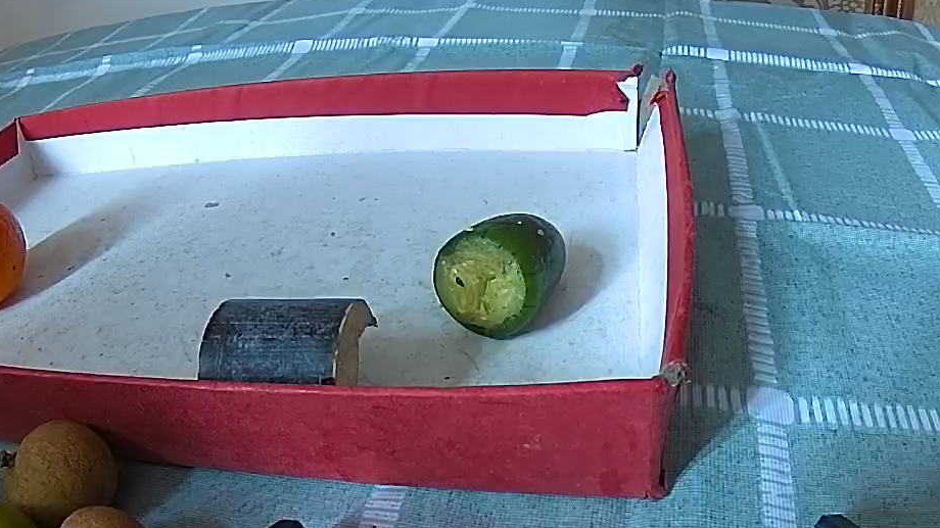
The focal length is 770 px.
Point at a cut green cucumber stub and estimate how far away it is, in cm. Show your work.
Pixel: (502, 276)
Edge pixels: (464, 328), (527, 215)
Size in the image = sqrt((527 - 464)^2 + (328 - 215)^2) = 129 px
Actual size ≈ 3.6 cm
Distance from the camera = focal length * actual size / size in the image = 770 * 3.6 / 129 = 21.5 cm
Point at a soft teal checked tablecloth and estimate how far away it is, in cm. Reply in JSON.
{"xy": [929, 298], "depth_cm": 23.0}
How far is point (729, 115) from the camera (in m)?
0.350
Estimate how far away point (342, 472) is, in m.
0.167
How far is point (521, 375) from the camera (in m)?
0.199
